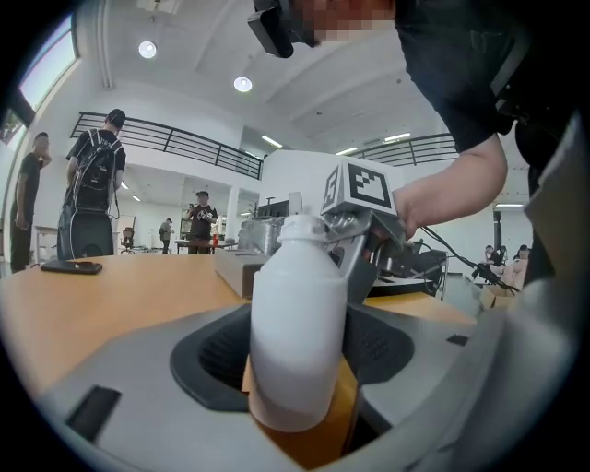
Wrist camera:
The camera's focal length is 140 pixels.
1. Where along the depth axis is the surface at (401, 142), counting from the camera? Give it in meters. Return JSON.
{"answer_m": 3.82}
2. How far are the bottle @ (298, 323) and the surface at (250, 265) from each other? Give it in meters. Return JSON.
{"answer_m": 0.27}
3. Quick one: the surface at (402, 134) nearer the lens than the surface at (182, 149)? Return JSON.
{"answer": false}
